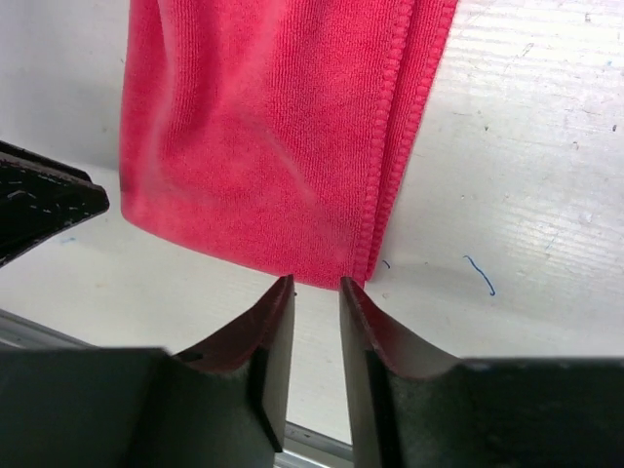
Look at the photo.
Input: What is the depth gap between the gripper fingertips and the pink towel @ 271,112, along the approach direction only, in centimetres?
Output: 6.7 cm
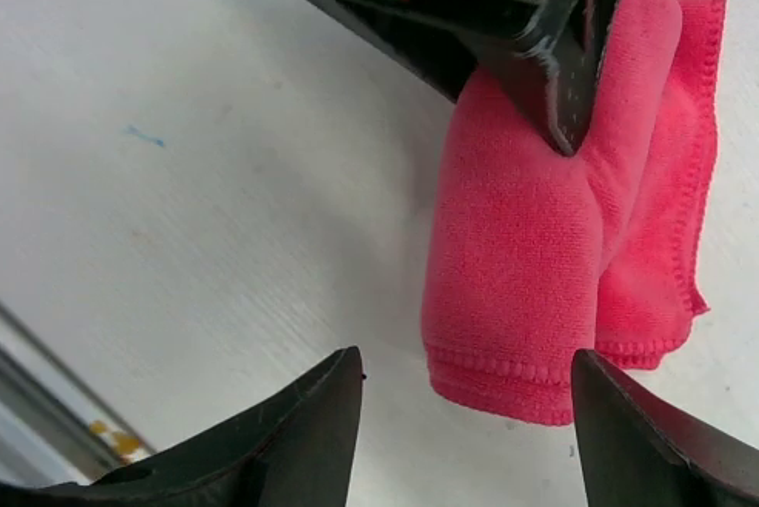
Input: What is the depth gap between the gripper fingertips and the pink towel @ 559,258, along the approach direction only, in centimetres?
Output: 4.5 cm
